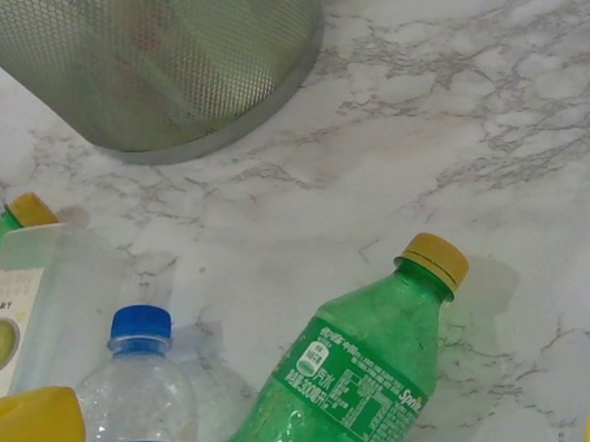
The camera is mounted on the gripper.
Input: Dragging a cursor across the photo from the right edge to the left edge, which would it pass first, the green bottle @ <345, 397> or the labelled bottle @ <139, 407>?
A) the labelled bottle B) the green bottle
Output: B) the green bottle
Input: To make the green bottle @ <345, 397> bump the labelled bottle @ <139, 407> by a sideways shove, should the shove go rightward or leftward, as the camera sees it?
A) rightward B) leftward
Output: B) leftward
